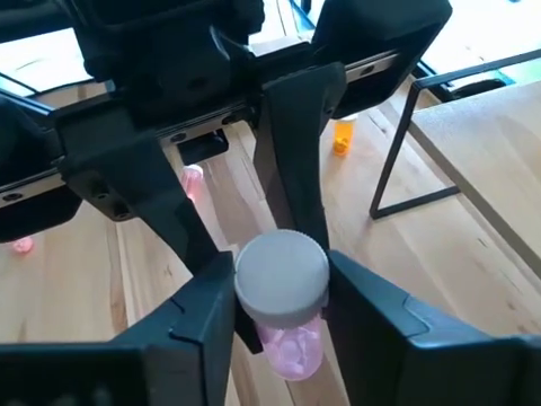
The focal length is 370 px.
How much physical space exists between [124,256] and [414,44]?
37.0cm

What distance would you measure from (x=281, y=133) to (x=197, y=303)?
68mm

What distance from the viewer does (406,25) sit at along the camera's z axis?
0.419 feet

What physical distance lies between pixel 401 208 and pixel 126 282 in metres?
0.33

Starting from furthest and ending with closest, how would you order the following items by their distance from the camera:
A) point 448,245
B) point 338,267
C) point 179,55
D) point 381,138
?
point 381,138 > point 448,245 > point 179,55 > point 338,267

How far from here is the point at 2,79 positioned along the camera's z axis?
1.737 ft

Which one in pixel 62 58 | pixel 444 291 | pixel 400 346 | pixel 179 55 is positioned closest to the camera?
pixel 400 346

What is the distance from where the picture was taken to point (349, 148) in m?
0.51

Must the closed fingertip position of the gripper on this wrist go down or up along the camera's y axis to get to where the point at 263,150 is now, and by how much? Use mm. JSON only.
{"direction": "up", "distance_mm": 38}

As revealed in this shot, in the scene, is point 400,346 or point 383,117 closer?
point 400,346

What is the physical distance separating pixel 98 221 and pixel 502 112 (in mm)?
437

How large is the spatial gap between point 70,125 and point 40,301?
34.8 cm

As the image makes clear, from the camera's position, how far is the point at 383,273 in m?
0.39

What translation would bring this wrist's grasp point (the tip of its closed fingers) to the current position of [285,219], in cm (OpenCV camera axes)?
(0.2, -1.3, 2.8)

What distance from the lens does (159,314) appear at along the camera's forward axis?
2.61 inches

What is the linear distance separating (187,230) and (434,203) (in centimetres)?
40.0

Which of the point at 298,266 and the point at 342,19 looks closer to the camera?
the point at 298,266

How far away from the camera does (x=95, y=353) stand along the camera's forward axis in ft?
0.11

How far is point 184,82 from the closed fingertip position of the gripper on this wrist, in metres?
0.07

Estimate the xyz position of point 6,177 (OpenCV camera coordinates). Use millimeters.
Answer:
(-80, -8, 105)

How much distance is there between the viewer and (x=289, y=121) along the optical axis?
4.78 inches

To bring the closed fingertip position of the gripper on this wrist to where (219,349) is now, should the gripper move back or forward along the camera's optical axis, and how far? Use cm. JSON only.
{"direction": "back", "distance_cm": 3.5}

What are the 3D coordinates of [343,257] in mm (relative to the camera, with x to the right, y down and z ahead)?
(20, 15, 101)

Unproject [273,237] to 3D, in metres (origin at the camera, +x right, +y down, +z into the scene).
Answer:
(0.001, 0.009, 0.099)

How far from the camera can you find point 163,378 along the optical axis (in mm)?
40

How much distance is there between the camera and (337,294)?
0.09 metres

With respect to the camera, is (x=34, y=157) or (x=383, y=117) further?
(x=383, y=117)
